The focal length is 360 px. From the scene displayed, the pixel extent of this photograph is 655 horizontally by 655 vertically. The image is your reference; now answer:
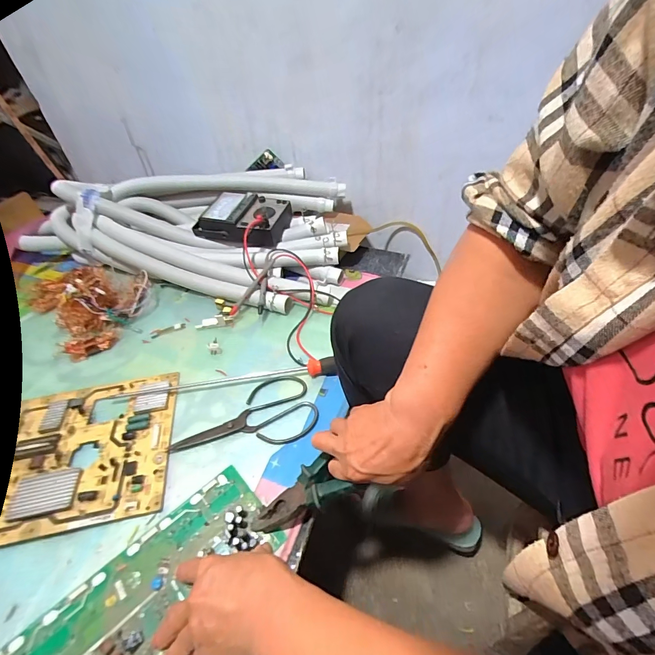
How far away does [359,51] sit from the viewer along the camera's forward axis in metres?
0.698

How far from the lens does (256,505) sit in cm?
43.0

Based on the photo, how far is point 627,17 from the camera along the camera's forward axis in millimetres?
173

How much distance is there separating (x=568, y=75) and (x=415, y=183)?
61.8 centimetres

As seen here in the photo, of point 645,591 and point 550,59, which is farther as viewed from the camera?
point 550,59

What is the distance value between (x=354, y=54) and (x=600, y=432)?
30.30 inches

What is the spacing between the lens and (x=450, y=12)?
58.8 cm

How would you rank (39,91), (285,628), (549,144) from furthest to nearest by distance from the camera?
(39,91) > (285,628) > (549,144)

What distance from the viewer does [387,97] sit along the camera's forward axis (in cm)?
71.3

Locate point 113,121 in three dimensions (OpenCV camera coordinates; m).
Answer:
(-0.511, -0.490, 0.869)

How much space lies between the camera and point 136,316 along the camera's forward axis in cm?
66.3

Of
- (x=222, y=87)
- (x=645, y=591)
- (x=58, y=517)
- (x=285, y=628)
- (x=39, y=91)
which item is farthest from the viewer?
(x=39, y=91)

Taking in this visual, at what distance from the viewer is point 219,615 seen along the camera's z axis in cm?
29.0

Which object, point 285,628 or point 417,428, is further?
point 417,428

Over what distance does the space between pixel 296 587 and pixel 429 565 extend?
0.463 meters

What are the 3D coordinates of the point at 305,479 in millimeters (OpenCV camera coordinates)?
(-25, 173, 414)

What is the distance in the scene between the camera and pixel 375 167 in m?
0.828

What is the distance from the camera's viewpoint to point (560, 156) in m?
0.214

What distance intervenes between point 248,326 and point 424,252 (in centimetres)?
49.9

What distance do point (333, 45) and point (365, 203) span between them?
0.312m

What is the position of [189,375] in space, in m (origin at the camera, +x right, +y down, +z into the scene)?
(-0.216, 0.076, 0.573)

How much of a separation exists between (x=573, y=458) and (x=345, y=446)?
22.2cm

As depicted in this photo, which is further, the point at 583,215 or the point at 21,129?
the point at 21,129
